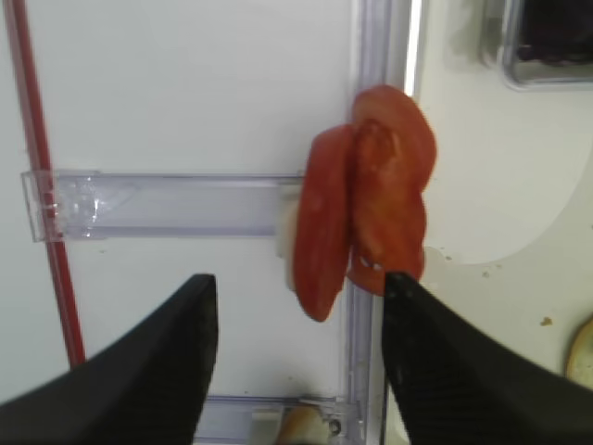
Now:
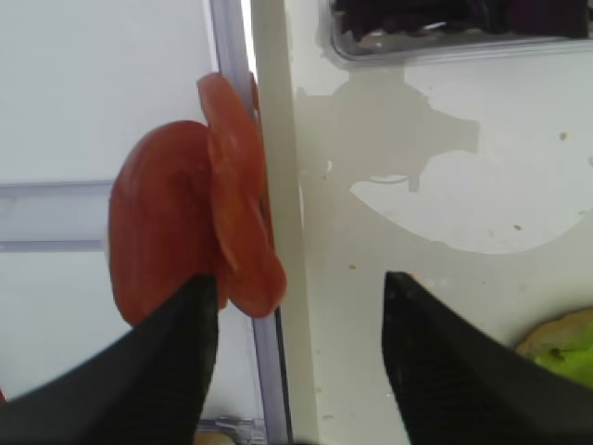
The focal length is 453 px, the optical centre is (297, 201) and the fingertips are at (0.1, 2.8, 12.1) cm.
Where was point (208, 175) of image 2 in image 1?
[353, 173]
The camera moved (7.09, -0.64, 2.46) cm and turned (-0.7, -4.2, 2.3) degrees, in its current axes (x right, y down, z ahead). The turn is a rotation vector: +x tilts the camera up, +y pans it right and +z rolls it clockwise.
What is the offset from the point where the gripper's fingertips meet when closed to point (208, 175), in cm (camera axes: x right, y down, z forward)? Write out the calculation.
In image 1: (353, 173)
Lens distortion: small
Corrected for the turn = (353, 173) rotated by (0.7, 4.2, -2.3) degrees = (386, 164)
Shift in x = 386 − 208 = 178 px
Pixels from centre = 386 − 297 = 89 px
Depth = (focal length × move right − pixels from centre × move ahead) ÷ shift = (453 × 7.09 − 89 × 2.46) ÷ 178 = (3211.77 − 218.94) ÷ 178 = 2992.83 ÷ 178 = 16.8 cm
Right of the camera = (x − centre x) × depth ÷ focal length = (208 − 297) × 16.8 ÷ 453 = -3.3 cm
Down from the camera = (y − centre y) × depth ÷ focal length = (175 − 201) × 16.8 ÷ 453 = -1.0 cm
From the fingertips = (right, down, depth) − fingertips = (-3.3, -1.0, 16.8) − (0.1, 2.8, 12.1) = (-3.4, -3.8, 4.7) cm
Would the fingertips close on that exact spot? no
